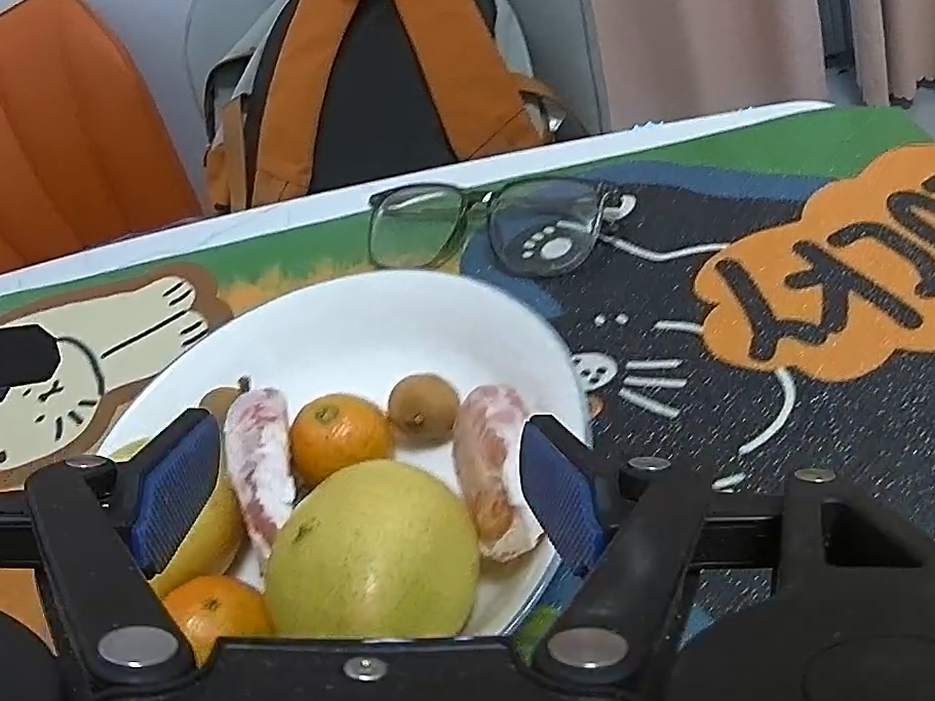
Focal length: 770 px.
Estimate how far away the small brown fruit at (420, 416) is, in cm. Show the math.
Real size ≈ 2.6 cm
Opposite edges: (414, 441), (431, 374)
Size in pixels = √((431 − 414)² + (441 − 374)²) = 69 px
Depth = focal length × real size ÷ size in pixels = 770 × 2.6 ÷ 69 = 29.0 cm
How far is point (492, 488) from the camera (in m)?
0.214
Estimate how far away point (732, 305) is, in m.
0.289
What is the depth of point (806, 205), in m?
0.312
